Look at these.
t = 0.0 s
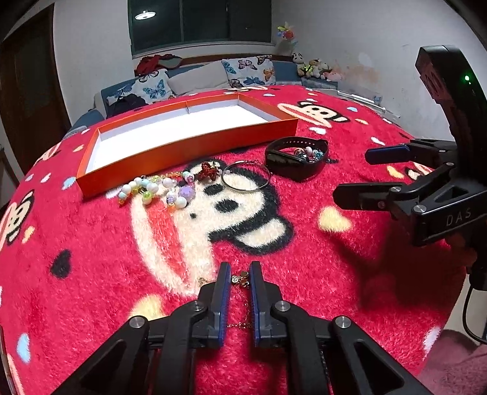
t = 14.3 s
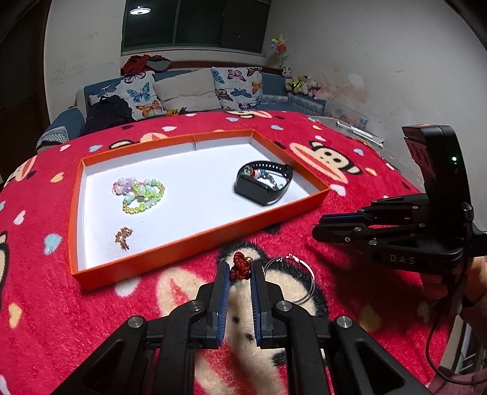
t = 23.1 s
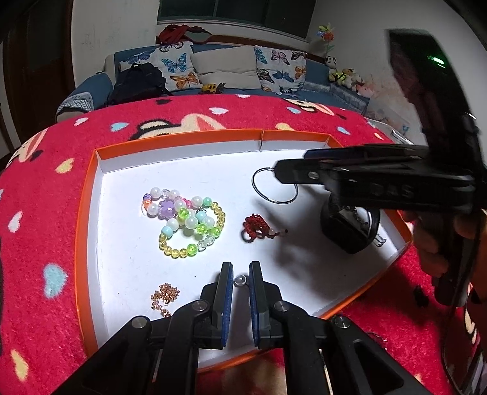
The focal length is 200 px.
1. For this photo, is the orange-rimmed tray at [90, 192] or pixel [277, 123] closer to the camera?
the orange-rimmed tray at [90, 192]
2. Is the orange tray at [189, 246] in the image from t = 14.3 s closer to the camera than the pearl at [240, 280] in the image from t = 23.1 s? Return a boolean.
false
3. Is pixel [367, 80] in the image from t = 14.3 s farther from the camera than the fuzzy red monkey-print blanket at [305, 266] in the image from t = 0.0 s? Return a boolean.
true
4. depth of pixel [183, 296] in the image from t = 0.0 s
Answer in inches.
5 in
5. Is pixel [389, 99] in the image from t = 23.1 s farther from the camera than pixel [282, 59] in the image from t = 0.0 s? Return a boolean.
false
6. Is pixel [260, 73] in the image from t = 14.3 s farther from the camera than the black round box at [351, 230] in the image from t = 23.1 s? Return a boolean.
true
